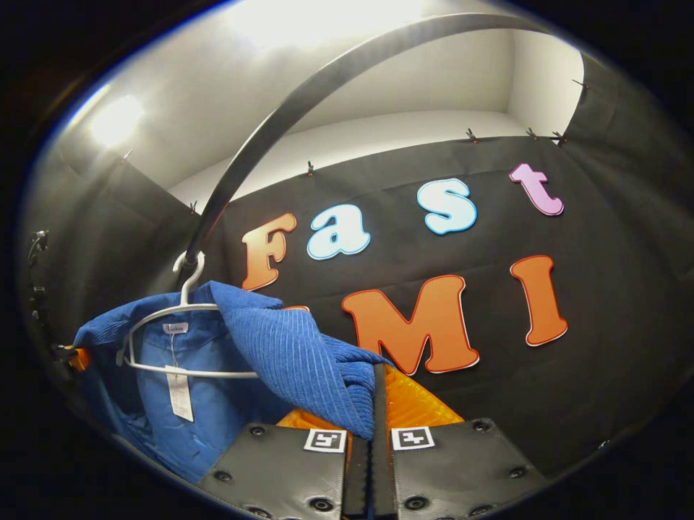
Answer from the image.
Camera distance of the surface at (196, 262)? Its depth is about 28.6 cm.
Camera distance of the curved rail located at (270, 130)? Its depth is about 11.3 cm.
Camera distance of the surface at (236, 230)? Its depth is about 107.3 cm.
